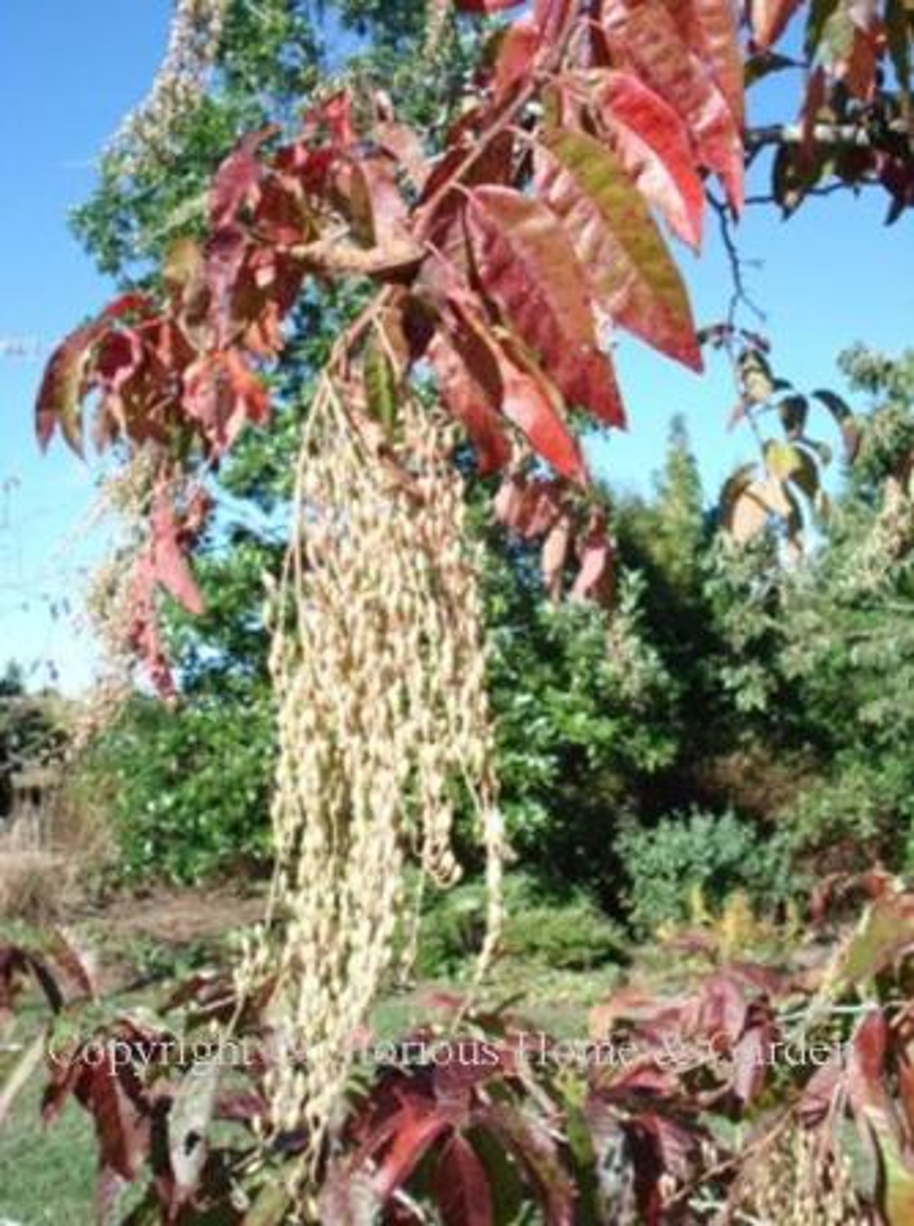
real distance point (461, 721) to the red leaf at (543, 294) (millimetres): 183
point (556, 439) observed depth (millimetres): 936
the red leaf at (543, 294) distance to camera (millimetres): 893
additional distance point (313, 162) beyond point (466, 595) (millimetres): 222
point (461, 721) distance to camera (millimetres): 976
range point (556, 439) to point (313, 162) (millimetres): 341
